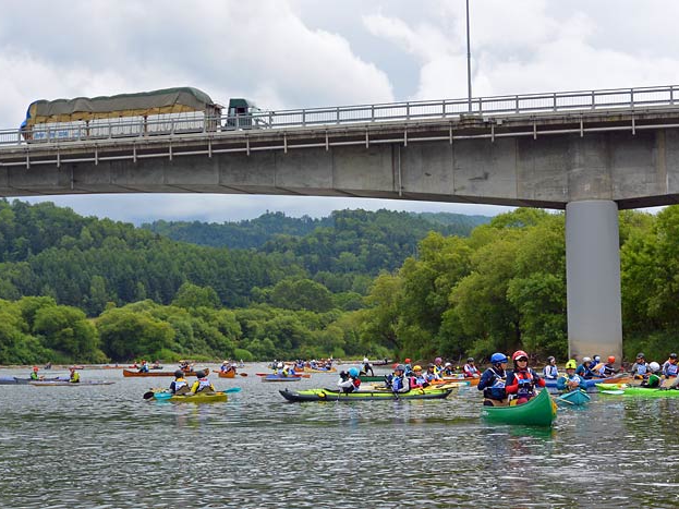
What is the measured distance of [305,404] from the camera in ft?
150

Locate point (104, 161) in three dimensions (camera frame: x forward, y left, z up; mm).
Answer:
(57865, 12944, 5094)

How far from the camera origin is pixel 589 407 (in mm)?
40274

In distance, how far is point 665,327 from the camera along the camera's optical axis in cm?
7156

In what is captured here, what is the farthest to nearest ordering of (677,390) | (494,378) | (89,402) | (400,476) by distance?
(89,402) → (677,390) → (494,378) → (400,476)

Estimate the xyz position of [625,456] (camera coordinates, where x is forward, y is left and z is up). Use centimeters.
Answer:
(2418, -654, -462)

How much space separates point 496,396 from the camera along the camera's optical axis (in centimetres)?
3287

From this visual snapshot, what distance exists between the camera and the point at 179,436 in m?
31.4

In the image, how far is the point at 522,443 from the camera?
2721cm

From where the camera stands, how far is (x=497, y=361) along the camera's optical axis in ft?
104

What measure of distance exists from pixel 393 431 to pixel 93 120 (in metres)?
37.6

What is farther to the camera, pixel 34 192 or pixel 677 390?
pixel 34 192

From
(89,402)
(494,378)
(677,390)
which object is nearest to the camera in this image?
(494,378)

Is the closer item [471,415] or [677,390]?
[471,415]

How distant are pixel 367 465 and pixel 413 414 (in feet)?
49.3

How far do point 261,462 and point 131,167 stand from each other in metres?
35.6

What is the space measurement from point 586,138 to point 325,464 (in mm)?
31789

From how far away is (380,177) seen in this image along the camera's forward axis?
177 ft

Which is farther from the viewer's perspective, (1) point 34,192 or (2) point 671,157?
(1) point 34,192

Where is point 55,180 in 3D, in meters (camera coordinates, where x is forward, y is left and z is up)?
(58.79, 15.89, 4.14)

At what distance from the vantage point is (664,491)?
756 inches

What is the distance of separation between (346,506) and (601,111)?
3612 cm

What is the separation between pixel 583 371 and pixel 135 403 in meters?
21.3
